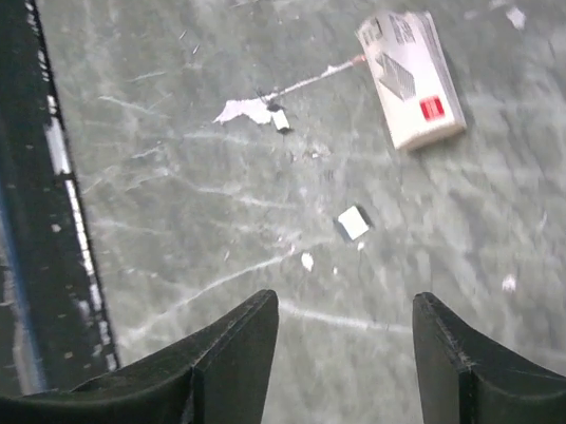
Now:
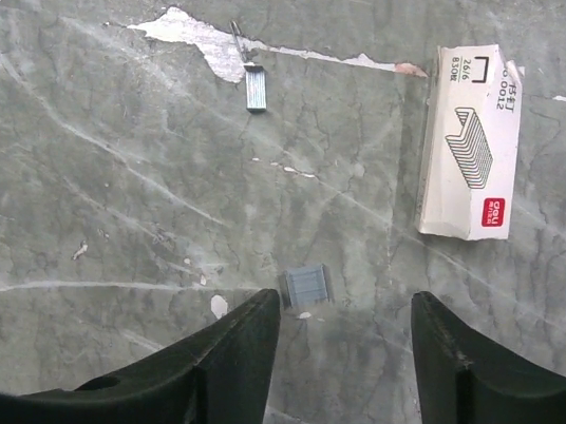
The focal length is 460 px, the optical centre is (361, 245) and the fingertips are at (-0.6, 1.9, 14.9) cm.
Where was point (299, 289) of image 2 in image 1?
[349, 229]
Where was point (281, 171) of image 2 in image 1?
[311, 158]
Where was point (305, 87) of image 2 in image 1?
[305, 103]
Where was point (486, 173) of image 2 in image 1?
[412, 86]
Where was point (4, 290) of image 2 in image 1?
[199, 294]
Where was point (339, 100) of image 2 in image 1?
[327, 100]
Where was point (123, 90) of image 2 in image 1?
[219, 156]
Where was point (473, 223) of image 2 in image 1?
[419, 121]
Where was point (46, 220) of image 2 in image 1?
[207, 246]
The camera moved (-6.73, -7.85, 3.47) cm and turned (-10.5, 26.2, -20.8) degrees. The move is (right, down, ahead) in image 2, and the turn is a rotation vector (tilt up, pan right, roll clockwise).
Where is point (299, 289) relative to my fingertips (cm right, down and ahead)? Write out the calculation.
Match in image 1: (349, 229)
Lens distortion: small
Without the rotation = (349, 229) rotated by (10.5, -26.2, 20.8) degrees = (146, 90)
Shift in y = 90 − 289 = -199 px
Pixels from centre = 90 − 245 = -155 px
Depth = (focal length × move down − pixels from centre × move ahead) ÷ shift = (460 × (-7.85) − (-155) × 3.47) ÷ (-199) = (-3611 − (-537.85)) ÷ (-199) = -3073.15 ÷ (-199) = 15.4 cm
Right of the camera = (x − centre x) × depth ÷ focal length = (299 − 361) × 15.4 ÷ 460 = -2.1 cm
Down from the camera = (y − centre y) × depth ÷ focal length = (289 − 245) × 15.4 ÷ 460 = 1.5 cm
Offset = (right, down, depth) − fingertips = (-2.1, 1.5, 15.4) − (-0.6, 1.9, 14.9) = (-1.5, -0.4, 0.5) cm
Between the fingers? maybe
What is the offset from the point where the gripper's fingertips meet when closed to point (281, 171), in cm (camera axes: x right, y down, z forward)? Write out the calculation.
Match in image 1: (311, 158)
Lens distortion: small
Without the rotation = (311, 158) rotated by (10.5, -26.2, 20.8) degrees = (126, -14)
Shift in y = -14 − 171 = -185 px
Pixels from centre = -14 − 245 = -259 px
Depth = (focal length × move down − pixels from centre × move ahead) ÷ shift = (460 × (-7.85) − (-259) × 3.47) ÷ (-185) = (-3611 − (-898.73)) ÷ (-185) = -2712.27 ÷ (-185) = 14.7 cm
Right of the camera = (x − centre x) × depth ÷ focal length = (281 − 361) × 14.7 ÷ 460 = -2.6 cm
Down from the camera = (y − centre y) × depth ÷ focal length = (171 − 245) × 14.7 ÷ 460 = -2.4 cm
Offset = (right, down, depth) − fingertips = (-2.6, -2.4, 14.7) − (-0.6, 1.9, 14.9) = (-2.0, -4.3, -0.2) cm
Between the fingers? no
